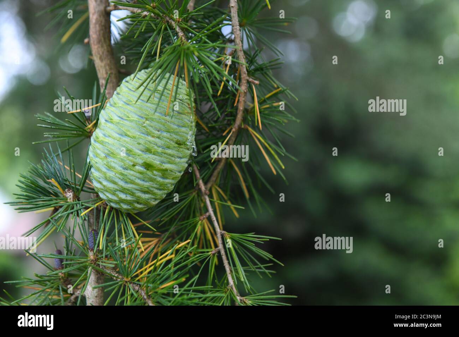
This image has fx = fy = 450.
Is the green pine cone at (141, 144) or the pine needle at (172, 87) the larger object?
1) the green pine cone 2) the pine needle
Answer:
1)
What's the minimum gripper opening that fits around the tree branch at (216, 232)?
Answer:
0.3 cm
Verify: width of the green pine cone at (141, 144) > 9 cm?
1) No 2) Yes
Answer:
1)
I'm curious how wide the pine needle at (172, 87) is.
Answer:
0.1 cm
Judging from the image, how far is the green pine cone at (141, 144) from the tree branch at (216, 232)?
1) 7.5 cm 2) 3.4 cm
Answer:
1)
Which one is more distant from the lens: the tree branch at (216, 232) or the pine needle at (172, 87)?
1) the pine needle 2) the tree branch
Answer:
2)
